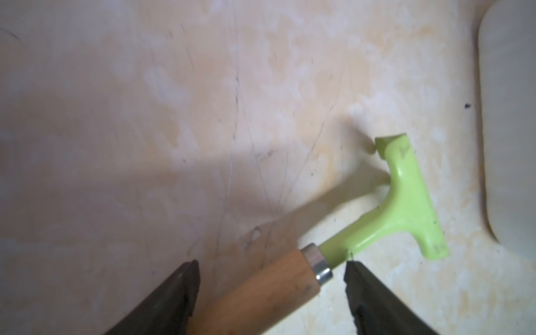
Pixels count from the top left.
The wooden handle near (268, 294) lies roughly 0.01 m from the fingertips.
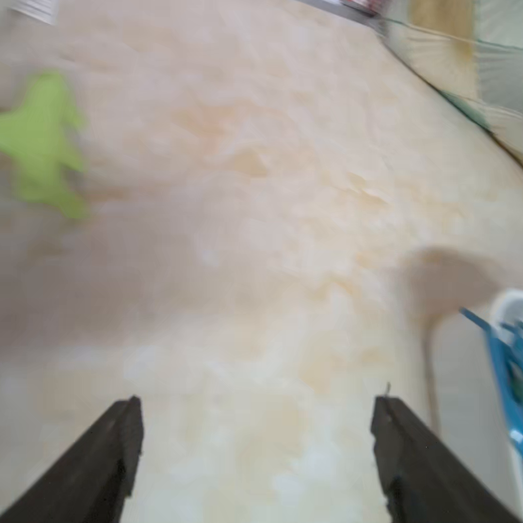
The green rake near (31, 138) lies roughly 0.17 m from the fingertips.
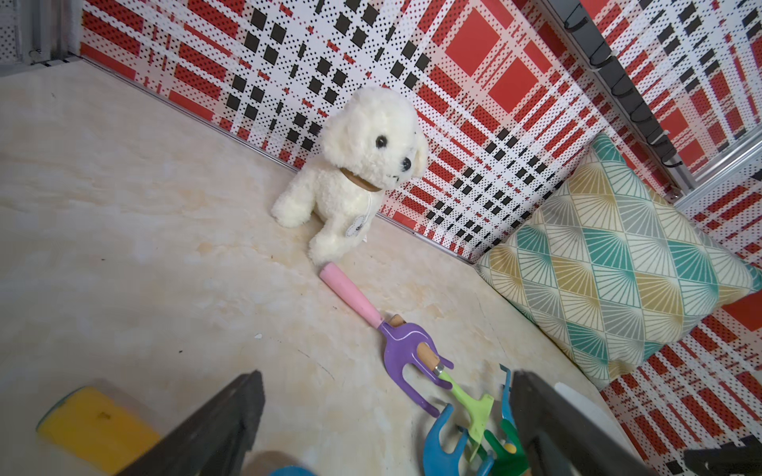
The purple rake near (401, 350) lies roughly 0.25 m from the fingertips.
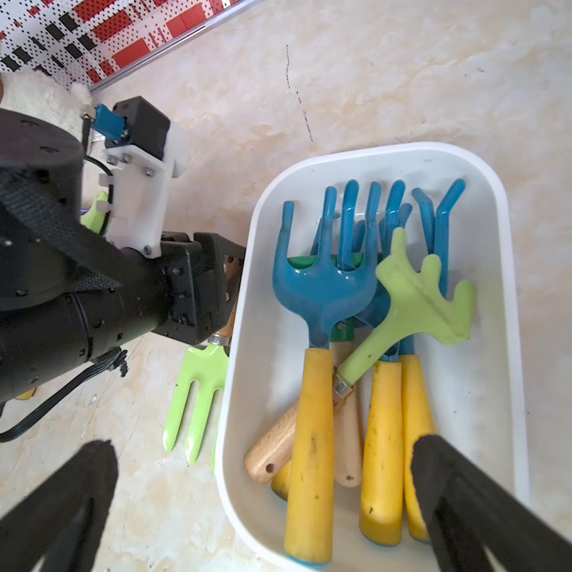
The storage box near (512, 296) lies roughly 0.16 m from the fingertips.
